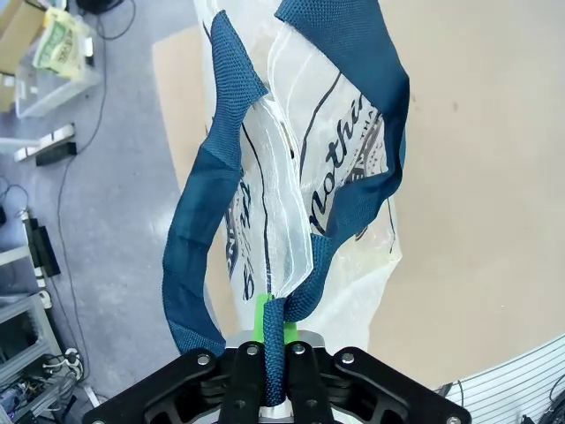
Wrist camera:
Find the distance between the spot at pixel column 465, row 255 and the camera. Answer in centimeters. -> 38.1 cm
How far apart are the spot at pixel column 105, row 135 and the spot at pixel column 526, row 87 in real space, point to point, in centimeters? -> 145.6 cm
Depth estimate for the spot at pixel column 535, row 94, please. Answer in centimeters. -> 32.3 cm
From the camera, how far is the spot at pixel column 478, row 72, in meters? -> 0.332 m
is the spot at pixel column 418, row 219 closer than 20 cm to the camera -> no
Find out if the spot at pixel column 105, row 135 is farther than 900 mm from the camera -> yes
